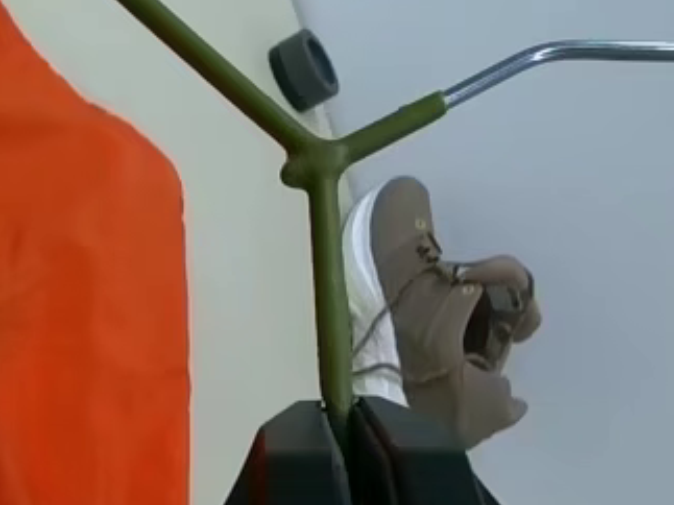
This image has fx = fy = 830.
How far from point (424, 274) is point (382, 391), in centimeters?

8.5 cm

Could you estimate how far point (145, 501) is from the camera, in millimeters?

293 mm

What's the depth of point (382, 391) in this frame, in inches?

18.9 in

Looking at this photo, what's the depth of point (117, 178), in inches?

14.1 in

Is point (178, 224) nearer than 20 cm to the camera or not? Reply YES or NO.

NO

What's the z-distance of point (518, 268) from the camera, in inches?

20.4 in

